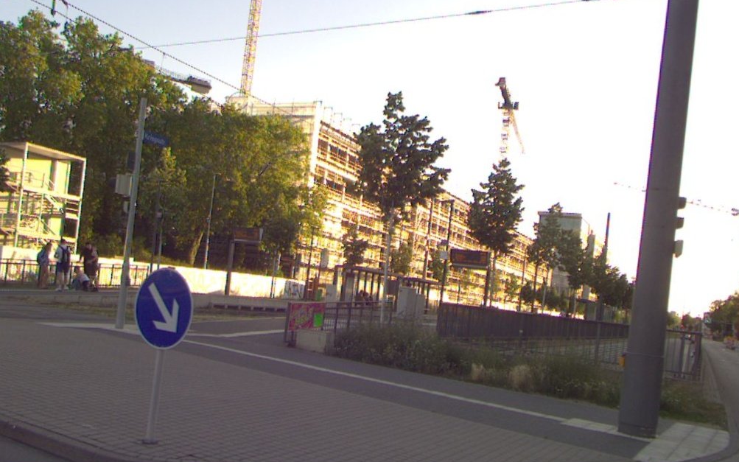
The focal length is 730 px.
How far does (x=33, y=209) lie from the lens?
165ft

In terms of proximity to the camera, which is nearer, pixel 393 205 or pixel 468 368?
pixel 468 368

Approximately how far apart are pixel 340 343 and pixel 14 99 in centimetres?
5155

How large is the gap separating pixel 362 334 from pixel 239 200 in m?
50.7

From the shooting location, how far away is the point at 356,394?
9.74 meters

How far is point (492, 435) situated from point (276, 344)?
9.38m

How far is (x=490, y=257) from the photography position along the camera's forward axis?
31138mm

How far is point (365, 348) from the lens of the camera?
15182mm

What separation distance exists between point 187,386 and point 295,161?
6389cm

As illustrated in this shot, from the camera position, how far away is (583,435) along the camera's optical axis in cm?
919

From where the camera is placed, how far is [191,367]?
31.0ft

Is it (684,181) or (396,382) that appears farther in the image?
(396,382)

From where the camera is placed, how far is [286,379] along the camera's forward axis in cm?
1030

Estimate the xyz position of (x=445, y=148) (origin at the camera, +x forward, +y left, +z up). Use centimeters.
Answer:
(1829, -187, 194)

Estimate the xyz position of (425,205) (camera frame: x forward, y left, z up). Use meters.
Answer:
(17.88, -1.34, 0.59)

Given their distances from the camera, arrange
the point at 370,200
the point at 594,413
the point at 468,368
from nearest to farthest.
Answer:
the point at 594,413
the point at 468,368
the point at 370,200

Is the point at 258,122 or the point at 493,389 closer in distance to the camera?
the point at 493,389

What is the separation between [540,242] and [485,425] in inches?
1112

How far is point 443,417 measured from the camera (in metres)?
8.45

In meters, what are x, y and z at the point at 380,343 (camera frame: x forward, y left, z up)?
(15.57, -0.23, -2.34)

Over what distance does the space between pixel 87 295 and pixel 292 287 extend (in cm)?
5162

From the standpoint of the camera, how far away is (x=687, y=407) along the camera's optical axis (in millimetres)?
13872

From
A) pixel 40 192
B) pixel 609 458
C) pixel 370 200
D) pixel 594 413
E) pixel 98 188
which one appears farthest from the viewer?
pixel 98 188
